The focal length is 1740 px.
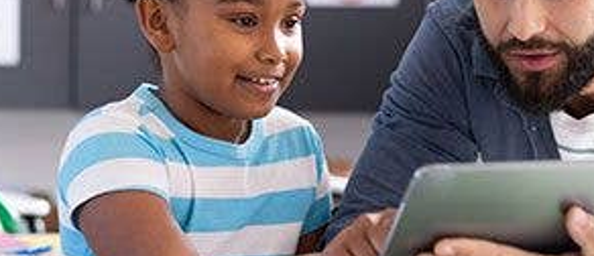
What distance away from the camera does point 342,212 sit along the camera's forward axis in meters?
1.92

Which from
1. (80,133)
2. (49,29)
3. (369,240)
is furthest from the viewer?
(49,29)

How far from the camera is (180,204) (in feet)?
5.94

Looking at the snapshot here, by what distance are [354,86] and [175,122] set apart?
432cm

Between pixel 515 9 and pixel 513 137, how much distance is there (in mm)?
278

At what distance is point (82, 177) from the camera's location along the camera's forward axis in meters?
1.69

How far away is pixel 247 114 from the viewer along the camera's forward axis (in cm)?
186

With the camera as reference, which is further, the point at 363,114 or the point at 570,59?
the point at 363,114

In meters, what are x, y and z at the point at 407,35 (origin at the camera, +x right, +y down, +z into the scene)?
(0.40, -0.33, 6.21)

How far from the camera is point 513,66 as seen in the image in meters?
1.84

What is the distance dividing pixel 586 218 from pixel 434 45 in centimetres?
81

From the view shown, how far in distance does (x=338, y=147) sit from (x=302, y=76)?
1.58 feet

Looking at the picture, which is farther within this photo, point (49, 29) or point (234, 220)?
point (49, 29)

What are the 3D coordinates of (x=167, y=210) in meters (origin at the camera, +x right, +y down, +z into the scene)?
(-0.12, 0.08, 1.65)

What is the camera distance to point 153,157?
175 centimetres

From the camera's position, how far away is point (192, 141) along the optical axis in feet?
6.02

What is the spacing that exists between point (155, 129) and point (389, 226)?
55cm

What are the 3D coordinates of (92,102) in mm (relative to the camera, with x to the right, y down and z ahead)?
(-678, -85, 5815)

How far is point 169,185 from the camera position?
5.87 ft

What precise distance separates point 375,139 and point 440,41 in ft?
0.48

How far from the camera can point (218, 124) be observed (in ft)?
6.19

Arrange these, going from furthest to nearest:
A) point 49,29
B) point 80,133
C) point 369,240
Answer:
1. point 49,29
2. point 80,133
3. point 369,240
